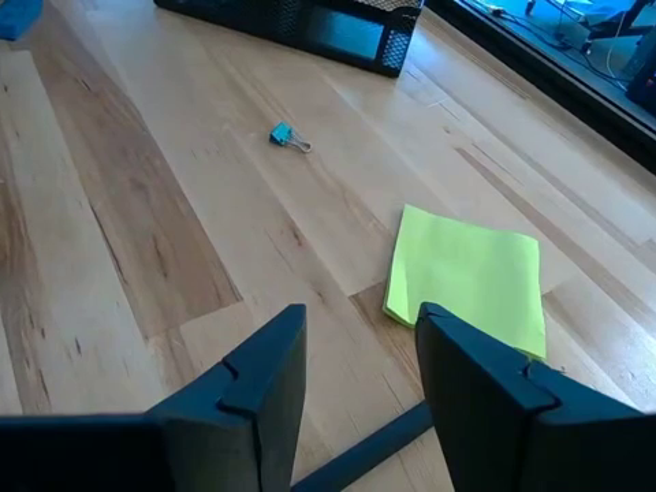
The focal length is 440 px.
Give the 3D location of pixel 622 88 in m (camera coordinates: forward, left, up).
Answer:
(2.485, -1.645, 0.883)

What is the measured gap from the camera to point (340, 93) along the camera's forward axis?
32.0cm

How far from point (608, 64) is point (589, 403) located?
3.234 meters

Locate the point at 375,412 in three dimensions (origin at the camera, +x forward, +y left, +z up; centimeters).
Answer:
(17.5, -1.9, -6.5)

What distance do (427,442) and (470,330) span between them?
100 mm

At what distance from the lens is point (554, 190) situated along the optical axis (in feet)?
0.962

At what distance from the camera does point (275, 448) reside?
70 millimetres

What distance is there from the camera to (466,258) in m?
0.233

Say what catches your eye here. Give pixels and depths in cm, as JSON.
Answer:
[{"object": "thin dark pen", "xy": [361, 448], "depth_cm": 16.3}, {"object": "tiny blue binder clip", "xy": [283, 134], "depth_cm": 26.9}]

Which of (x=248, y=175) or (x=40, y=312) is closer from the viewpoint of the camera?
(x=40, y=312)

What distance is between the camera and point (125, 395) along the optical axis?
16.1cm

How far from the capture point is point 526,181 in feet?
0.965

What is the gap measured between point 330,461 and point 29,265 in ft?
0.483

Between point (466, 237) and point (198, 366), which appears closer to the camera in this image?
point (198, 366)

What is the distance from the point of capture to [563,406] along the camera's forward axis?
61mm

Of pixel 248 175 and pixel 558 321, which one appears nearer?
pixel 558 321

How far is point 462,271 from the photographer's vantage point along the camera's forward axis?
0.227m

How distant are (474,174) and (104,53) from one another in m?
0.258
